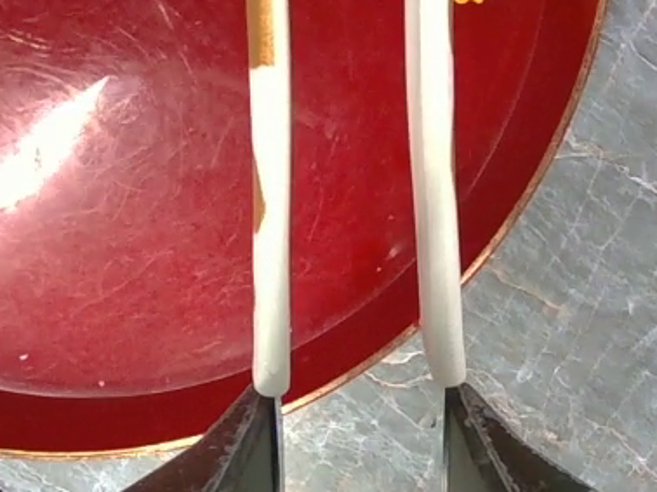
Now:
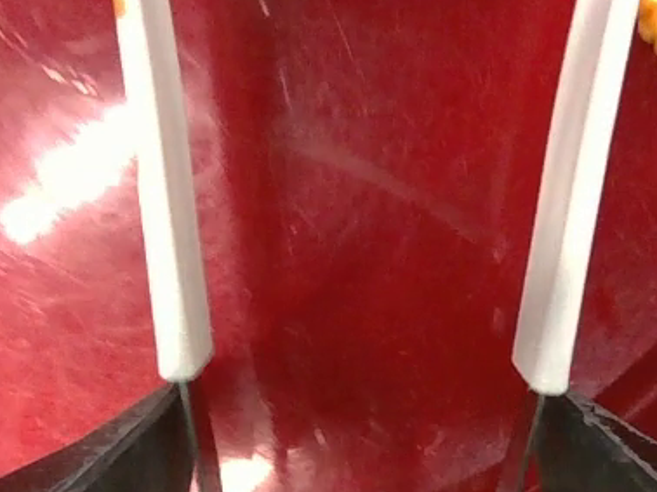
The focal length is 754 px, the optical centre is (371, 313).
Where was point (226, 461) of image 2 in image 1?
hidden
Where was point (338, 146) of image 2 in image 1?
[215, 71]
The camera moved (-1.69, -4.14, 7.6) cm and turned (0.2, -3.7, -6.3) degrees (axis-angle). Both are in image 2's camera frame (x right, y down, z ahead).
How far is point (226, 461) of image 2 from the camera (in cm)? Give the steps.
Match in image 1: hidden, so can't triangulate
Depth ≈ 16.1 cm
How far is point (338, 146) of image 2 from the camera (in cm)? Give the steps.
Match in image 1: (215, 71)
Lens distortion: small
With the camera's turn undone = (215, 71) rotated by (-0.2, 3.7, 6.3) degrees = (292, 63)
Disparity in y = 63 - 146 = -83 px
Pixels from centre = 63 - 313 = -250 px
Depth = (focal length × move down - pixels from centre × move ahead) / disparity = (754 × (-4.14) - (-250) × 7.6) / (-83) = (-3121.56 - (-1900)) / (-83) = -1221.56 / (-83) = 14.7 cm
